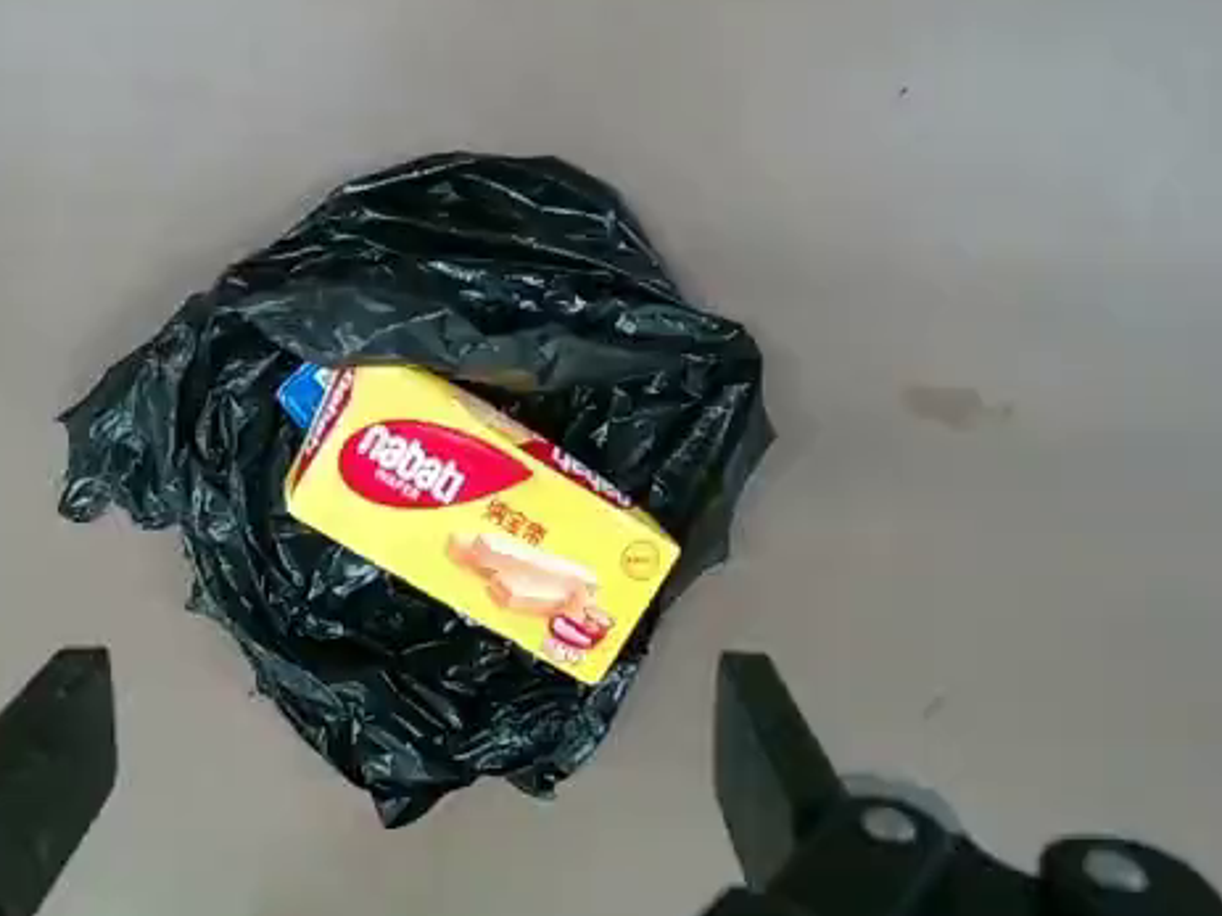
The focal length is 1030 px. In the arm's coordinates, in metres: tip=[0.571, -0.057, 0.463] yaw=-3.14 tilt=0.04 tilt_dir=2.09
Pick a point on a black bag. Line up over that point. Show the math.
Black bag: at (508, 275)
Where the gripper would land: (453, 337)
Error right in the image ≈ 0.028 m
Error up in the image ≈ 0.015 m
Image right, in the arm's axes = (cos(yaw), sin(yaw)) = (cos(-3.14), sin(-3.14)) = (-1.000, -0.002)
Image up, in the arm's axes = (-sin(yaw), cos(yaw)) = (0.002, -1.000)
Move = error right × image right + error up × image up = 0.028 × (-1.000, -0.002) + 0.015 × (0.002, -1.000) = (-0.028, -0.015) m
Goal = tip + move = (0.571, -0.057) + (-0.028, -0.015) = (0.543, -0.072) m
Length of the move = √((-0.028)² + (-0.015)²) = 0.032 m
Lined up to begin with (within 0.02 m)? 0.032 ≥ 0.02, so no
